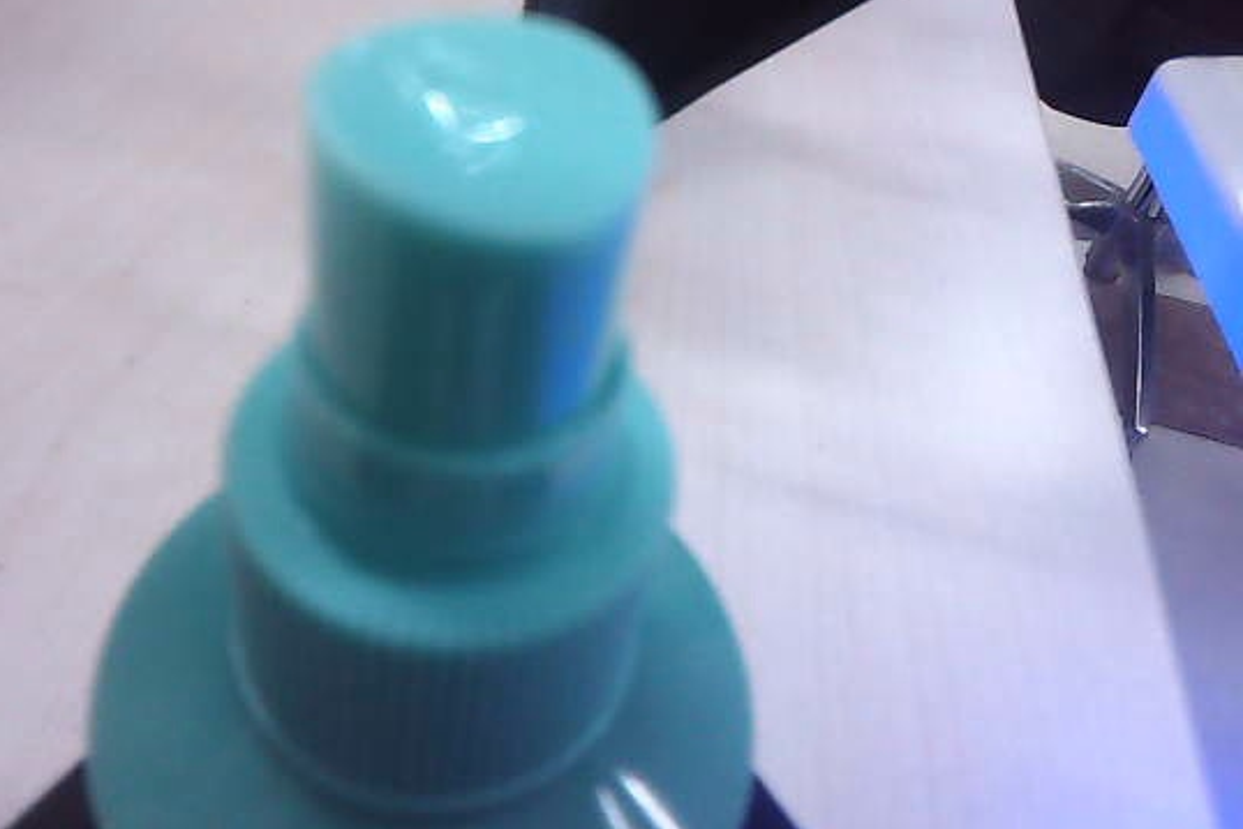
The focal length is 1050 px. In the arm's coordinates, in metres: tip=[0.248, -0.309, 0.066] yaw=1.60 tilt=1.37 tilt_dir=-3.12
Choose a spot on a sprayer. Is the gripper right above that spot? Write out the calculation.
Sprayer: at (470, 292)
Spot straight below the gripper: (420, 736)
Error right in the picture ≈ 0.003 m
Error up in the picture ≈ -0.003 m
Picture right, in the arm's axes = (cos(yaw), sin(yaw)) = (cos(1.60), sin(1.60)) = (-0.029, 1.000)
Picture up, in the arm's axes = (-sin(yaw), cos(yaw)) = (-1.000, -0.029)
Move = error right * picture right + error up * picture up = 0.003 * (-0.029, 1.000) + (-0.003) * (-1.000, -0.029) = (0.003, 0.003) m
New position = tip + move = (0.248, -0.309) + (0.003, 0.003) = (0.251, -0.306) m
Distance to move = sqrt(0.003^2 + 0.003^2) = 0.004 m
Lined up (within 0.02 m)? 0.004 < 0.02, so yes
